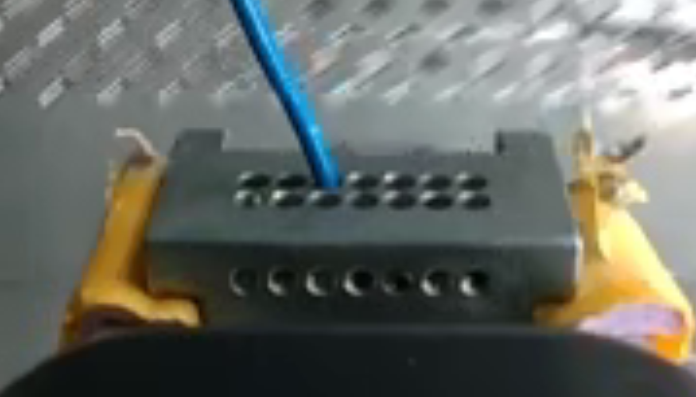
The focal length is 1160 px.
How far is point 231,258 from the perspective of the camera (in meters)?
0.117

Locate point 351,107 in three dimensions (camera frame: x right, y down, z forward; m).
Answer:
(0.001, -0.032, 0.409)

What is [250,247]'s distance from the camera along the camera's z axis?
11.6 centimetres

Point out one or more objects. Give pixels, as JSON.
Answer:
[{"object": "connector", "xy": [355, 216]}]

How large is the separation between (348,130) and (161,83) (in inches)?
2.64

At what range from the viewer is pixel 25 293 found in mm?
414

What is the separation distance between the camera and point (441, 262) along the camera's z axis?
0.378 ft

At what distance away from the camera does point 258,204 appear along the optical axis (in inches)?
4.77

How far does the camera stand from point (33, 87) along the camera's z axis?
39.8 centimetres

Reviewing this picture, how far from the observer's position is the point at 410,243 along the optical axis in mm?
115

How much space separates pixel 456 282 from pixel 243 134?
29.7 cm

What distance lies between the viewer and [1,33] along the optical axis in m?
0.393

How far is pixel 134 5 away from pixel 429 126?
0.365 feet

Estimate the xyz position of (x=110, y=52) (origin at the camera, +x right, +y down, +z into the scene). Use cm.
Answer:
(-8.1, -5.0, 39.8)

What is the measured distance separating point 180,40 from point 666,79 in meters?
0.174
